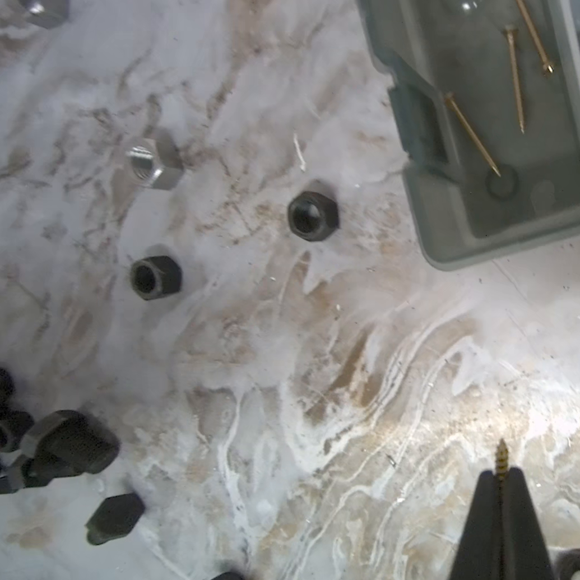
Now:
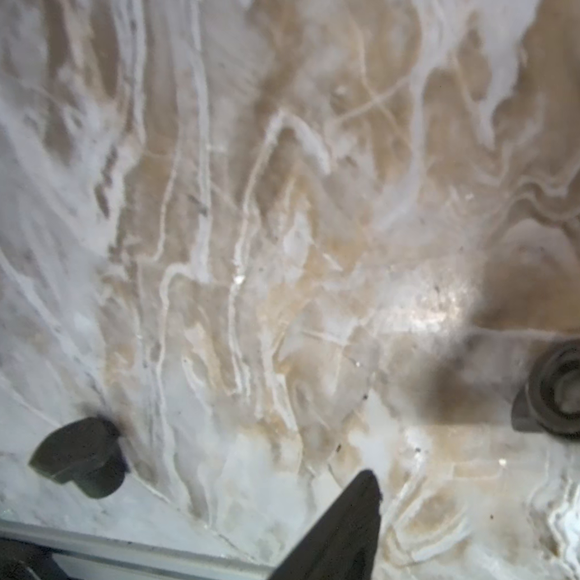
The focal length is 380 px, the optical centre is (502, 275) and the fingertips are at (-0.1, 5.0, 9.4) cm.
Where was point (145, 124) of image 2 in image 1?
[377, 420]
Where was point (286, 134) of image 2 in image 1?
[455, 443]
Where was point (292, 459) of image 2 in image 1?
out of view
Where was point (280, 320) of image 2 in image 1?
[418, 524]
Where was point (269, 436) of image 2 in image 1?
out of view
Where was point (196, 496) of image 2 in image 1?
out of view
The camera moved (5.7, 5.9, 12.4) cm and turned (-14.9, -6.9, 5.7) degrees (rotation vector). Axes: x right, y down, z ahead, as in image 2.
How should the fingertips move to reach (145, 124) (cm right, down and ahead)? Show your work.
Match in image 1: (377, 420)
Lens distortion: small
Corrected for the turn = (377, 420) rotated by (14.9, 6.9, -5.7) degrees = (441, 321)
Parallax in x = 441 - 145 = 296 px
Pixels from centre = 441 - 502 = -61 px
Depth = (focal length · move right - pixels from centre · move ahead) / parallax = (380 · 5.7 - (-61) · 12.4) / 296 = (2166 - (-756.4)) / 296 = 2922.4 / 296 = 9.9 cm
Right of the camera ≈ -9.3 cm
Down from the camera ≈ -3.7 cm
Offset = (right, down, depth) - fingertips = (-9.3, -3.7, 9.9) - (-0.1, 5.0, 9.4) = (-9.2, -8.7, 0.5) cm
Between the fingers? no
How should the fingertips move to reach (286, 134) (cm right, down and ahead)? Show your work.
Match in image 1: (455, 443)
Lens distortion: small
Corrected for the turn = (455, 443) rotated by (14.9, 6.9, -5.7) degrees = (514, 336)
Parallax in x = 514 - 286 = 228 px
Pixels from centre = 514 - 502 = 12 px
Depth = (focal length · move right - pixels from centre · move ahead) / parallax = (380 · 5.7 - 12 · 12.4) / 228 = (2166 - 148.8) / 228 = 2017.2 / 228 = 8.8 cm
Right of the camera ≈ -5.1 cm
Down from the camera ≈ -3.1 cm
Offset = (right, down, depth) - fingertips = (-5.1, -3.1, 8.8) - (-0.1, 5.0, 9.4) = (-5.0, -8.1, -0.6) cm
Between the fingers? no
